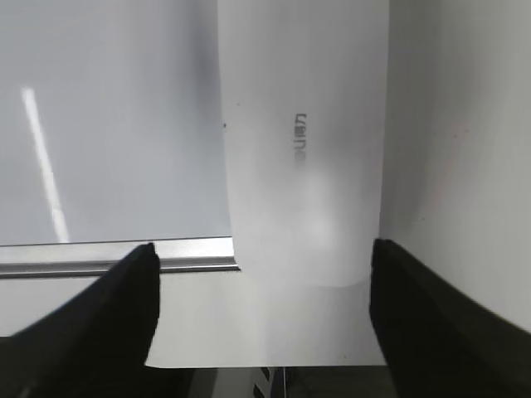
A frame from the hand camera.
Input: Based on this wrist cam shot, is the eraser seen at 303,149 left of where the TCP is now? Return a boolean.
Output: false
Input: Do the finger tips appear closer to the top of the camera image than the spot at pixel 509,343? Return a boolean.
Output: True.
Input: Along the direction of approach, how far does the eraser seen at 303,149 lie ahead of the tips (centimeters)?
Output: Around 4.7 cm forward.
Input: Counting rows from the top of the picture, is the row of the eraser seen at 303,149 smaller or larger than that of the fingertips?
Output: The row number is smaller for the eraser seen at 303,149.
